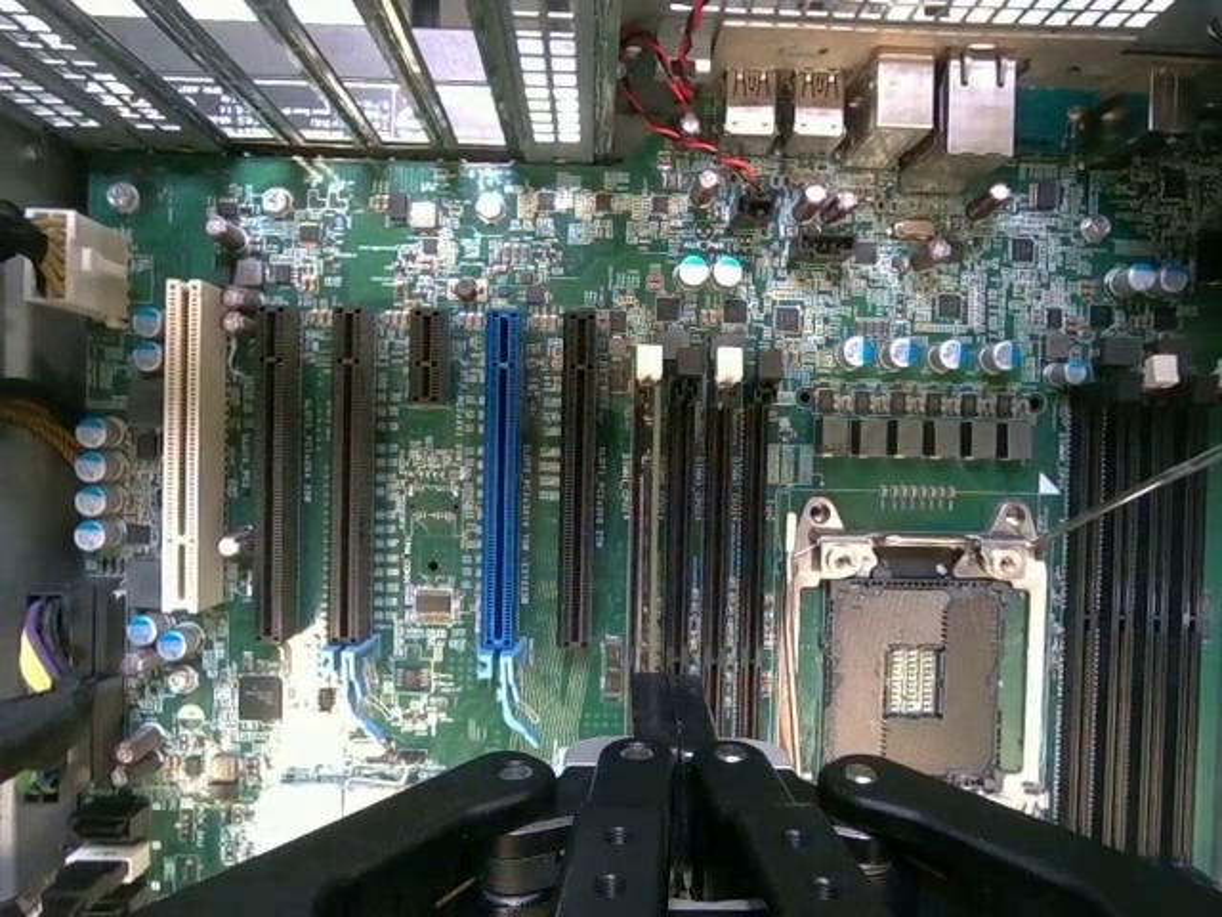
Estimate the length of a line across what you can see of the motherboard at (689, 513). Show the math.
Real size ≈ 27.0 cm
Edge pixels: (82, 526), (1065, 505)
Size in the image = √((1065 − 82)² + (526 − 505)²) = 983 px
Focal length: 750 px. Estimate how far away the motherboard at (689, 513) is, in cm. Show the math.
Depth = focal length × real size ÷ size in the image = 750 × 27.0 ÷ 983 = 20.6 cm
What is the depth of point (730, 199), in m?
0.21
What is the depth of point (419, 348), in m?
0.20
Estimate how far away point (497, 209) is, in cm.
20.7
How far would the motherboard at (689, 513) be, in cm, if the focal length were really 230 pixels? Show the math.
Depth = focal length × real size ÷ size in the image = 230 × 27.0 ÷ 983 = 6.3 cm
